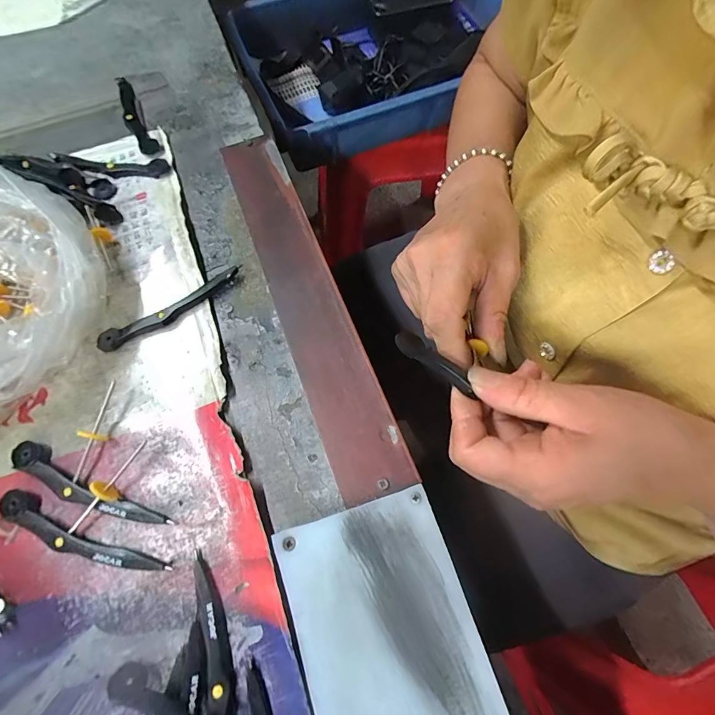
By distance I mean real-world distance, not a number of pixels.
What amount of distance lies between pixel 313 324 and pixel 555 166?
187 millimetres

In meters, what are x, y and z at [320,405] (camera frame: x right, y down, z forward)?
(-0.025, 0.033, 0.271)

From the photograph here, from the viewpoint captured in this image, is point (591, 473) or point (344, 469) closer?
point (591, 473)

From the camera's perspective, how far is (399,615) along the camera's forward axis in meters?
0.219

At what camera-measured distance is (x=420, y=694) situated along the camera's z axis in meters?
0.206

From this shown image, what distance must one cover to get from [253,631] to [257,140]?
14.81 inches

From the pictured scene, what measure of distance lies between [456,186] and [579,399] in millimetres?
173

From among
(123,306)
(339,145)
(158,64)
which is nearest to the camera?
(123,306)

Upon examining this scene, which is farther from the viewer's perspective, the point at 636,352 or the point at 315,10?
the point at 315,10

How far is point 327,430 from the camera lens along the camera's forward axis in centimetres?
26.5

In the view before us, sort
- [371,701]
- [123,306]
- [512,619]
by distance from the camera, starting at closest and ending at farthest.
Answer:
1. [371,701]
2. [123,306]
3. [512,619]

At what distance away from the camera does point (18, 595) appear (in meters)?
0.233

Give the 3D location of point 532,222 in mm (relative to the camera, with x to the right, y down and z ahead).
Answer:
(118, -91, 267)

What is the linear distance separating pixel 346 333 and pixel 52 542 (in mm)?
222

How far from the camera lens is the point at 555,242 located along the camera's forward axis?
253 mm

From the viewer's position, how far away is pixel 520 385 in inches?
8.20

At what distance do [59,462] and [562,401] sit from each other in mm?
310

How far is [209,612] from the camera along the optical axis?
22.4 centimetres

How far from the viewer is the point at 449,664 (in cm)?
21.2

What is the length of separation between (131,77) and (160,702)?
0.504 m

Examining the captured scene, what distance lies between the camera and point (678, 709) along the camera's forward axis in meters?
0.367

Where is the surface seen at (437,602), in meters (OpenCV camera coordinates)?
(0.045, 0.136, 0.222)

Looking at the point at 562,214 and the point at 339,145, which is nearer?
the point at 562,214
